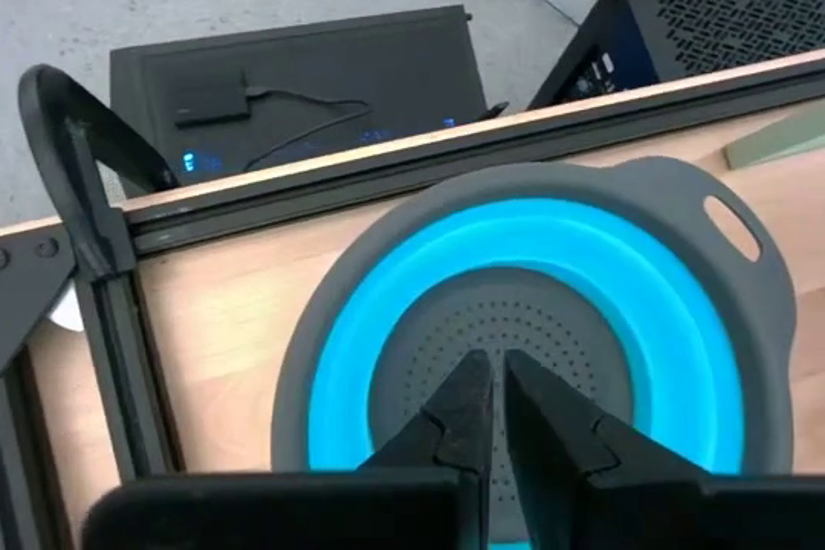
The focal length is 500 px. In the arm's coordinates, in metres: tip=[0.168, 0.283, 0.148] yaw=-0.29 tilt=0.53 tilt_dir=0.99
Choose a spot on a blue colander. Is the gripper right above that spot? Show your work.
Blue colander: pixel (411, 320)
Going straight down, the gripper lands at: (421, 361)
Error right in the picture ≈ -0.005 m
Error up in the picture ≈ 0.021 m
Picture right, in the arm's axes = (cos(yaw), sin(yaw)) = (cos(-0.29), sin(-0.29)) = (0.958, -0.286)
Picture up, in the arm's axes = (-sin(yaw), cos(yaw)) = (0.286, 0.958)
Move = error right · picture right + error up · picture up = -0.005 · (0.958, -0.286) + 0.021 · (0.286, 0.958) = (0.001, 0.022) m
Target = tip + move = (0.168, 0.283) + (0.001, 0.022) = (0.169, 0.305) m
Length of the move = √(0.001² + 0.022²) = 0.022 m
Lined up (within 0.02 m)? 0.022 ≥ 0.02, so no
